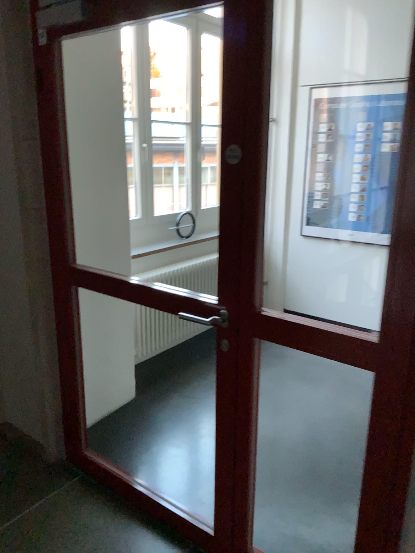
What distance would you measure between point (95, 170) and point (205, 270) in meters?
1.49

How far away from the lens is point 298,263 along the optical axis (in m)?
4.41

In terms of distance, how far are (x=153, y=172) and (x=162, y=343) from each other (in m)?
1.35

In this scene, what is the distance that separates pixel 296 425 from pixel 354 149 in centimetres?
234

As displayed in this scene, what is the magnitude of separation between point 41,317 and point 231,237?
1278 mm

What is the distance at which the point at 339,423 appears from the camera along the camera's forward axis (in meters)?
2.81

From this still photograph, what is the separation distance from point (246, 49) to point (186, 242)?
8.74 feet

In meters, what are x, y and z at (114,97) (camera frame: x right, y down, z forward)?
(-0.51, -0.95, 2.54)

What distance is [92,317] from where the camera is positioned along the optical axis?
267 centimetres

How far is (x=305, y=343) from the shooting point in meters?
1.46

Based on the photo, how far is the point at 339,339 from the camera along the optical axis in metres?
1.39

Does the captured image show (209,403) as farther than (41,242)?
Yes

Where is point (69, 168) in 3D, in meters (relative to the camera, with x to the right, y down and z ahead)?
(-0.69, -0.51, 2.31)

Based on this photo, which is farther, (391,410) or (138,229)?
(138,229)

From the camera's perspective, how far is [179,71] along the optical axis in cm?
377

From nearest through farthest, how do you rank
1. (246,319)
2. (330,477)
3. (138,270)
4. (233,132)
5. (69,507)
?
(233,132) → (246,319) → (69,507) → (330,477) → (138,270)

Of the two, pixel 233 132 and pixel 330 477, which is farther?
pixel 330 477

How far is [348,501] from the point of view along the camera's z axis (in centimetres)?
219

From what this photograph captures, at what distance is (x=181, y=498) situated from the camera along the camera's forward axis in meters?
2.14

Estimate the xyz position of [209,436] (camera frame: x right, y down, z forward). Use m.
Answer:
(0.02, 0.96, 2.67)

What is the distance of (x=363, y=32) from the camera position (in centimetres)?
366

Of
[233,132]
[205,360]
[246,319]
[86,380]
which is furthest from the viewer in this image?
[205,360]

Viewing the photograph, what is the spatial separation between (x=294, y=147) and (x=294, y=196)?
447 mm
